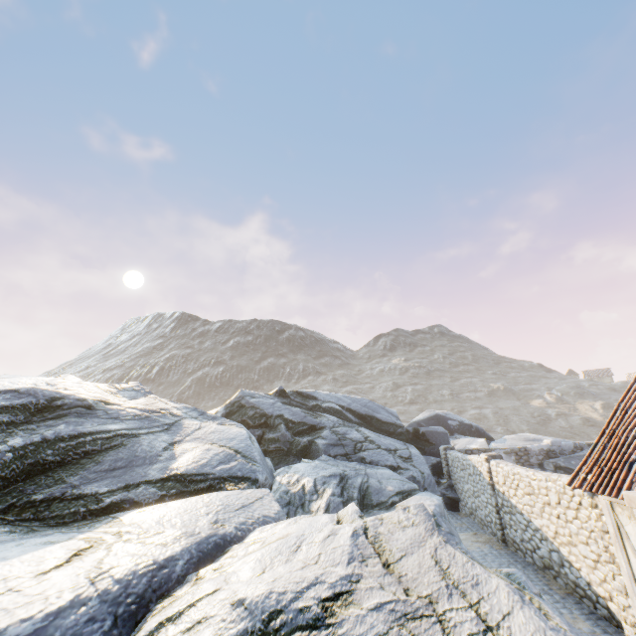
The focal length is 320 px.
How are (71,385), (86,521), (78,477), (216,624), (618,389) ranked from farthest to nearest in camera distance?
(618,389)
(71,385)
(78,477)
(86,521)
(216,624)

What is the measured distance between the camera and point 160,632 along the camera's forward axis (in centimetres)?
323

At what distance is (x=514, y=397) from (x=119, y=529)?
262 ft

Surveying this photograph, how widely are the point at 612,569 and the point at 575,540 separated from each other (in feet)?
4.47

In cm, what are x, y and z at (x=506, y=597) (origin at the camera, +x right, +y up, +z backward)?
(166, -247, -281)

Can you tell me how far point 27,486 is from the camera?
6.96m

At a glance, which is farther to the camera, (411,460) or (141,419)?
(411,460)

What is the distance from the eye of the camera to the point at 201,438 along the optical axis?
35.5 ft

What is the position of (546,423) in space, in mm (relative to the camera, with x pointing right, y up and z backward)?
(37339, -17327, -52062)

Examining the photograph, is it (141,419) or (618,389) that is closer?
(141,419)

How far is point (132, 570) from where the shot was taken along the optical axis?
163 inches

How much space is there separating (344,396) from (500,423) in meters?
41.1

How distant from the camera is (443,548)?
3.63 metres

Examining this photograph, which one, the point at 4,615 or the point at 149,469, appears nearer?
the point at 4,615

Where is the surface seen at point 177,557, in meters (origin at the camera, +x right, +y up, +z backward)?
(-2.01, -3.43, -4.54)

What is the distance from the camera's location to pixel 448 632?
2631 millimetres

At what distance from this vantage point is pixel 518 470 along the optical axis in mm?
10969

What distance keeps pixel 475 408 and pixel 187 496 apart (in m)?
63.7

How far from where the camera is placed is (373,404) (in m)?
23.5

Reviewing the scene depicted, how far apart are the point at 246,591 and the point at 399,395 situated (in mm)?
72602

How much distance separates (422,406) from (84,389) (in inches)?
2450

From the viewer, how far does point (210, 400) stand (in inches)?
3081

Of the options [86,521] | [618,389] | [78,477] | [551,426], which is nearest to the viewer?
[86,521]
